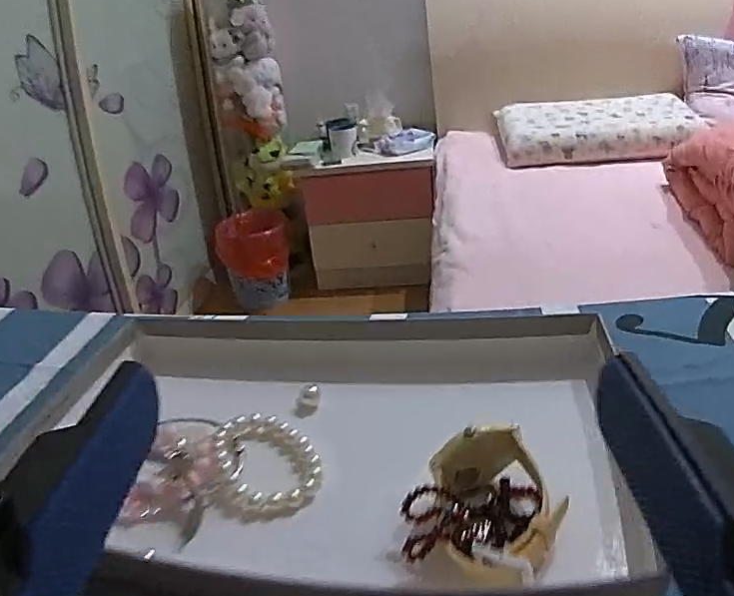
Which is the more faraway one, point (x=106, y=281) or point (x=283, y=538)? Point (x=106, y=281) sits farther back.
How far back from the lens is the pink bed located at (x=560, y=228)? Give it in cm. Depth: 134 cm.
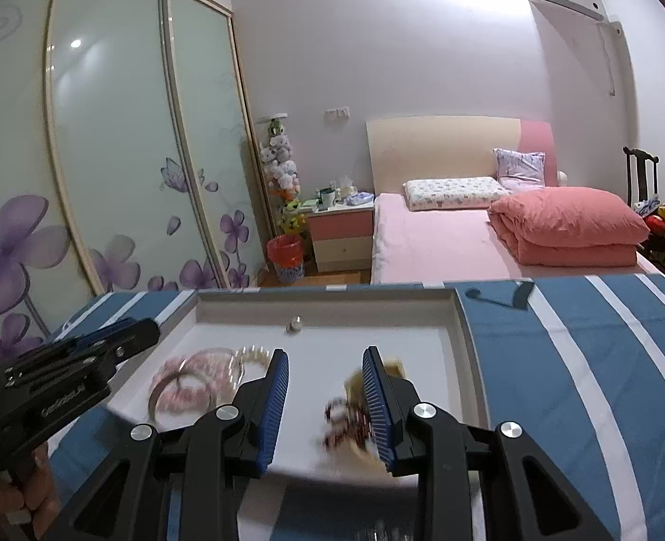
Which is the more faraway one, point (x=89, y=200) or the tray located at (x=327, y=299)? Point (x=89, y=200) sits farther back.
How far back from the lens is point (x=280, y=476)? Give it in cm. Depth: 15 cm.
